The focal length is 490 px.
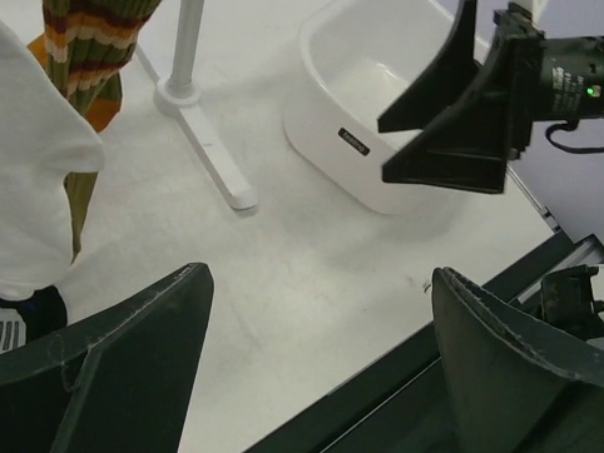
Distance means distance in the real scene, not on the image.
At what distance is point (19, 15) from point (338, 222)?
48.9 cm

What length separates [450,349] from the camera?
0.124m

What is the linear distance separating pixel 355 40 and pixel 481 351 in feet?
2.487

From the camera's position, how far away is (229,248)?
58.5 centimetres

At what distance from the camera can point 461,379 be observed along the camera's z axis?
0.113 m

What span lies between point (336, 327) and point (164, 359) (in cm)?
48.2

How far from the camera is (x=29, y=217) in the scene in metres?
0.330

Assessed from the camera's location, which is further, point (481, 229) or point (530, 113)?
point (481, 229)

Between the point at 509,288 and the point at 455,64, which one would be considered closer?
the point at 455,64

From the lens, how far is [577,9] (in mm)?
731

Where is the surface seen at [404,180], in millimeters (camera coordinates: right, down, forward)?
(69, -31, 330)

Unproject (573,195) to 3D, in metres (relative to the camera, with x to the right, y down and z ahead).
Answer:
(0.478, -0.054, 0.832)

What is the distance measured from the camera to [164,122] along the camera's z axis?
0.642 meters

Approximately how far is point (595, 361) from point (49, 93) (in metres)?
0.257

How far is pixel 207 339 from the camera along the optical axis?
1.715 ft

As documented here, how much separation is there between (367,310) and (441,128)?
1.137 ft

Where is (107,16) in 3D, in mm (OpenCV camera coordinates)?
(-109, -118, 281)

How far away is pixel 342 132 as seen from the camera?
60.5cm

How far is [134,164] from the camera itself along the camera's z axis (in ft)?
1.951

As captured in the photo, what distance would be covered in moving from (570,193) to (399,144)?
433mm

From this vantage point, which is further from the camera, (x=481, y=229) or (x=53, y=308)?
(x=481, y=229)

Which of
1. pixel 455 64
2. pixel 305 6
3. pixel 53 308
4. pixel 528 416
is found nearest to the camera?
pixel 528 416

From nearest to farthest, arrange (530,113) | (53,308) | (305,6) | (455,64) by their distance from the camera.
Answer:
(530,113) < (455,64) < (53,308) < (305,6)
